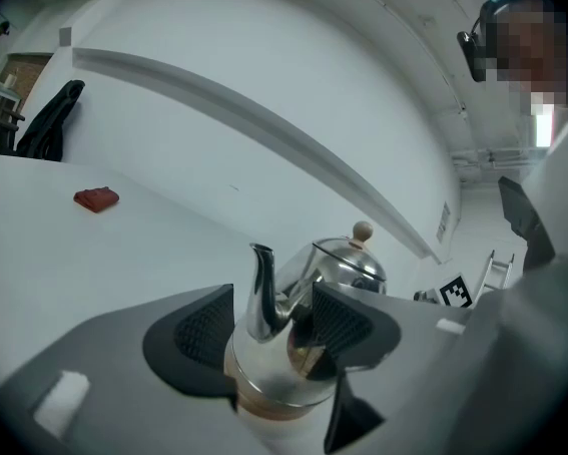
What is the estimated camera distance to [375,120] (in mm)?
921

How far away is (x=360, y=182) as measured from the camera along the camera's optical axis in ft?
3.48

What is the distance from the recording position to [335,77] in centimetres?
75.3

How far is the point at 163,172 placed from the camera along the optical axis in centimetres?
72.5

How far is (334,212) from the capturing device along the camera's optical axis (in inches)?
44.39

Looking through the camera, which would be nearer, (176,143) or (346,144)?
(176,143)

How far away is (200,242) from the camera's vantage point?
514 mm

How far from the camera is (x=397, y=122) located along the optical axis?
100.1 centimetres

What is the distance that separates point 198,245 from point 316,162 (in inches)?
35.32

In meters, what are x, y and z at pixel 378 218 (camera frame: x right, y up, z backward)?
(0.884, 0.069, -1.290)

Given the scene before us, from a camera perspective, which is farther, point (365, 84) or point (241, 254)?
point (365, 84)

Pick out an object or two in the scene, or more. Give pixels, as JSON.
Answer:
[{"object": "spout", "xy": [258, 290]}]

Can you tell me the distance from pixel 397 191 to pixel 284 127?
108.6 centimetres

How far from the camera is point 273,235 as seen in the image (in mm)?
1028

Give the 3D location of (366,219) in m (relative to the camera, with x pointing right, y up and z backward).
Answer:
(0.724, 0.058, -1.240)

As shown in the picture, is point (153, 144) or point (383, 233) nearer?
point (153, 144)

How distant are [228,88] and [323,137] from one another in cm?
62.2

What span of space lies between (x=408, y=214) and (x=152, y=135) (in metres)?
2.15
